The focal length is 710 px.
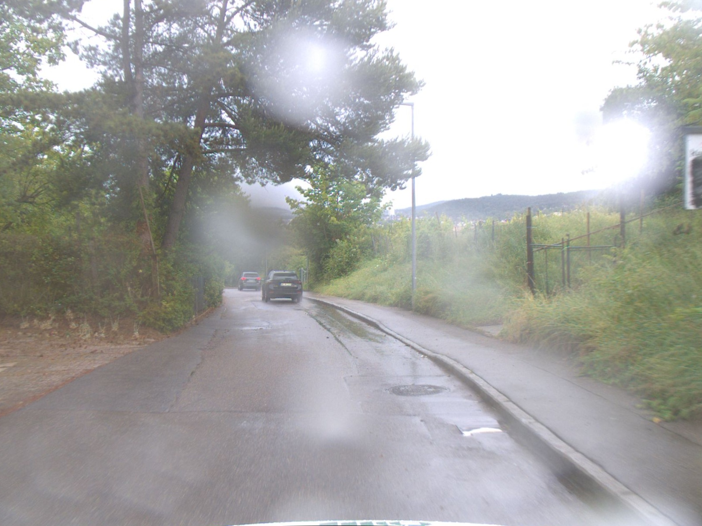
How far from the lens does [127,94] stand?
1570 centimetres

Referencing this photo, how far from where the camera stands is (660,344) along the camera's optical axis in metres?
7.19

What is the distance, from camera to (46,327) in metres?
14.4

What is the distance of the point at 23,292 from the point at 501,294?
10.9 meters

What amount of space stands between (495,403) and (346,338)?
8.20 meters

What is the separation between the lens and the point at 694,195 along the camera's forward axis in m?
6.60

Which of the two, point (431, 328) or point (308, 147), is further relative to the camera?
point (308, 147)

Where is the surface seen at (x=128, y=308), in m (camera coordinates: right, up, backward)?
(-4.72, -0.93, -14.97)

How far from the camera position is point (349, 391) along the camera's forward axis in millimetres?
8592

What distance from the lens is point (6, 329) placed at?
561 inches

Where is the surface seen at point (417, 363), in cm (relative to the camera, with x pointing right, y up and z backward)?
(104, -149, -1107)

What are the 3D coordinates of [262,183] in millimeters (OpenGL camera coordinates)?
(-2594, 2213, -20621)

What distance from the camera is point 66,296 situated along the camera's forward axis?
15.8 metres

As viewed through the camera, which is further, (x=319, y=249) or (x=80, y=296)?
(x=319, y=249)

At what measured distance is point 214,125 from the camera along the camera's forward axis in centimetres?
1977

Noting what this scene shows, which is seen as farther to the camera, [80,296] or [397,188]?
[397,188]

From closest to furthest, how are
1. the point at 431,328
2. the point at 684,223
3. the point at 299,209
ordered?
the point at 684,223
the point at 431,328
the point at 299,209

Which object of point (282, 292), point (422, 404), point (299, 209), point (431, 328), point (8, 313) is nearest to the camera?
point (422, 404)

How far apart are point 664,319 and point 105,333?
10807mm

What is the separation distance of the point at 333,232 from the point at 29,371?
3617 centimetres

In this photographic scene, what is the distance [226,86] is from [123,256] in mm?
4152

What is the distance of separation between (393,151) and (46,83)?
9.69 meters

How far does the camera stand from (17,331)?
1421 cm
